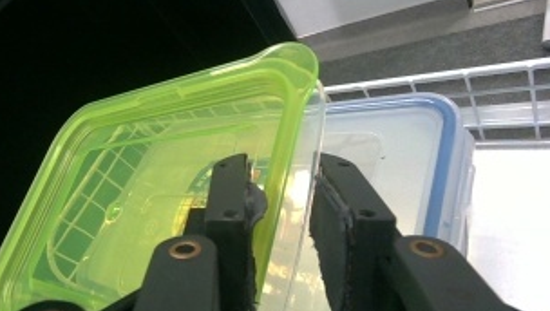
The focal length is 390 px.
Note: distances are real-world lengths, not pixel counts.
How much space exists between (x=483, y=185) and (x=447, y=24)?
157.5 cm

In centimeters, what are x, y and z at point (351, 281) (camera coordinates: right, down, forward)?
(1.4, 2.4, 7.5)

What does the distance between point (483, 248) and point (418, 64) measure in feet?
4.768

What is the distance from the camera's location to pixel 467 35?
1.496 m

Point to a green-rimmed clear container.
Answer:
(136, 192)

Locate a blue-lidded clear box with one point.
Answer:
[407,172]

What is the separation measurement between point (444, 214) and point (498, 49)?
148.0 centimetres

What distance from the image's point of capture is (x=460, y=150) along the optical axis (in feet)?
0.492

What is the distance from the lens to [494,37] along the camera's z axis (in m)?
1.430

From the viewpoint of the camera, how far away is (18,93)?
102.4 cm

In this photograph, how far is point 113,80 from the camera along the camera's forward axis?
4.036 feet

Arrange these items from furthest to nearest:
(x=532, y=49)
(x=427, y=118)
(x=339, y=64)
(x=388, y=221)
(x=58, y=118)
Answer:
1. (x=339, y=64)
2. (x=532, y=49)
3. (x=58, y=118)
4. (x=427, y=118)
5. (x=388, y=221)

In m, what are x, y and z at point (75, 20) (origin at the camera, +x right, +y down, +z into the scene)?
(-0.588, -0.397, 1.121)

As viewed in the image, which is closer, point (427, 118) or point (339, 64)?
point (427, 118)

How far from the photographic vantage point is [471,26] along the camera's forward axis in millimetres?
1515

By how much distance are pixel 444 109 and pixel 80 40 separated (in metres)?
1.216

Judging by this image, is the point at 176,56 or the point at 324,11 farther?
the point at 324,11

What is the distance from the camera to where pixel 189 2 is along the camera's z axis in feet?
4.707

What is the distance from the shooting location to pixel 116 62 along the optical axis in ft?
4.047
